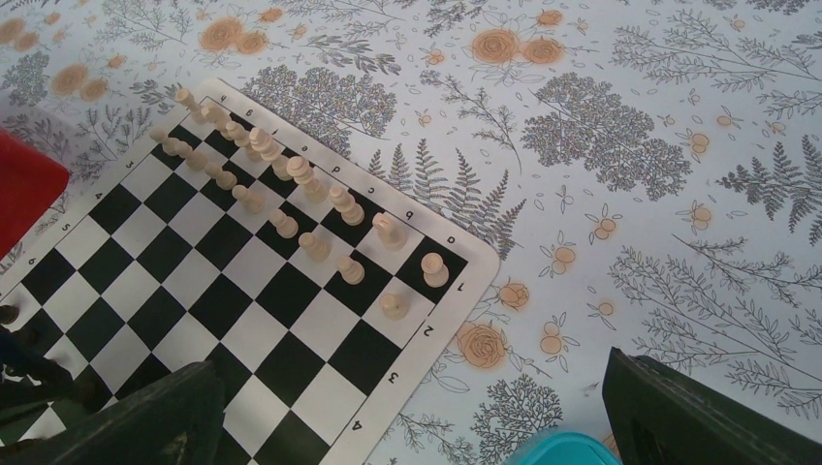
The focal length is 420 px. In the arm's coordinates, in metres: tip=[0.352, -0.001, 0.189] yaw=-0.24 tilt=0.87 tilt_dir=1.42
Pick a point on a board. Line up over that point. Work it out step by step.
Board: at (164, 283)
Spot straight below the gripper: (456, 409)
Gap right in the picture ≈ -0.224 m
Gap up in the picture ≈ 0.090 m
Picture right, in the arm's axes = (cos(yaw), sin(yaw)) = (cos(-0.24), sin(-0.24)) = (0.971, -0.238)
Picture up, in the arm's axes = (-sin(yaw), cos(yaw)) = (0.238, 0.971)
Move = gap right × picture right + gap up × picture up = -0.224 × (0.971, -0.238) + 0.090 × (0.238, 0.971) = (-0.196, 0.141) m
New position = tip + move = (0.352, -0.001) + (-0.196, 0.141) = (0.156, 0.140) m
Distance to move = √((-0.196)² + 0.141²) = 0.241 m
Lined up to begin with (within 0.02 m)? 0.241 ≥ 0.02, so no
